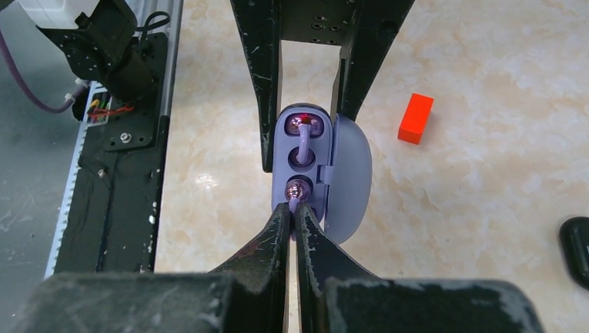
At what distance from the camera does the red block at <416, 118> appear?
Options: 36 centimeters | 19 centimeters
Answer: 36 centimeters
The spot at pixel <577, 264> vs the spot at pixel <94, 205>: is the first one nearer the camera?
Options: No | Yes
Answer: Yes
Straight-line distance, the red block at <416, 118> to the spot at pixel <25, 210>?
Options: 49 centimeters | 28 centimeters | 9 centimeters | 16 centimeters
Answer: 49 centimeters
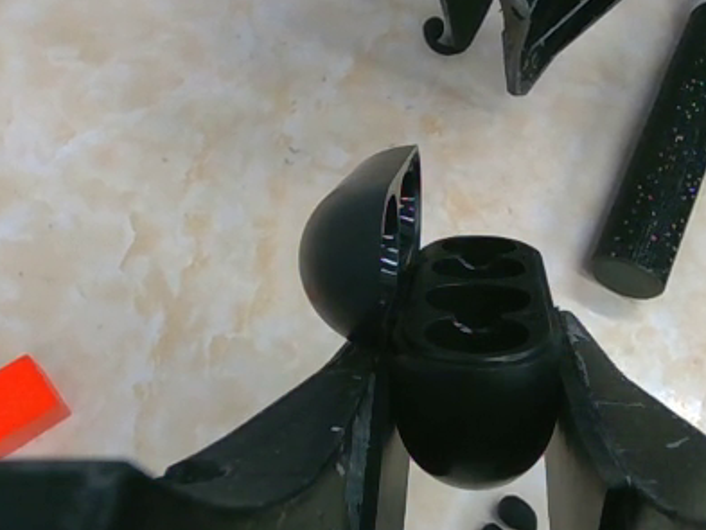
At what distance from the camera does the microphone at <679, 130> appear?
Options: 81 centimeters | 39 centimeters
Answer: 39 centimeters
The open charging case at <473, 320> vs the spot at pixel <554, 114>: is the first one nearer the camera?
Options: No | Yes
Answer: Yes
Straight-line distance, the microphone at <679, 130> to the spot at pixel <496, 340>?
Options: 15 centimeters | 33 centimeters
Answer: 33 centimeters
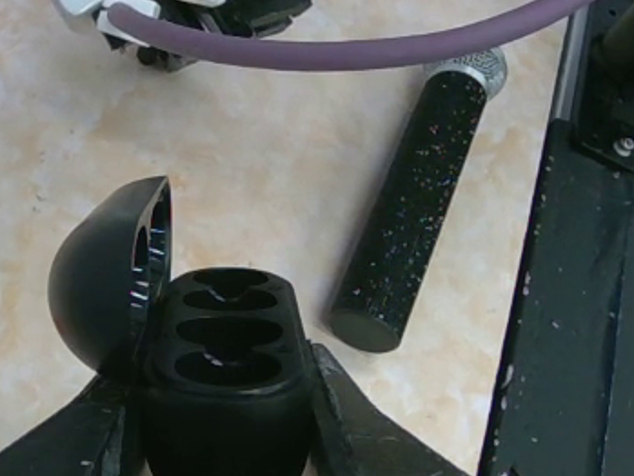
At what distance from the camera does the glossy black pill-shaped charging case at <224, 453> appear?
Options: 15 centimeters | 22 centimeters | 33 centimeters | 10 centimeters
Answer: 10 centimeters
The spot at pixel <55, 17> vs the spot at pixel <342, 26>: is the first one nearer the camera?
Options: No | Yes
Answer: Yes
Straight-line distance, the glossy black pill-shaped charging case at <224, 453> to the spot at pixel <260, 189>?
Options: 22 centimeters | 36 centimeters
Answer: 36 centimeters
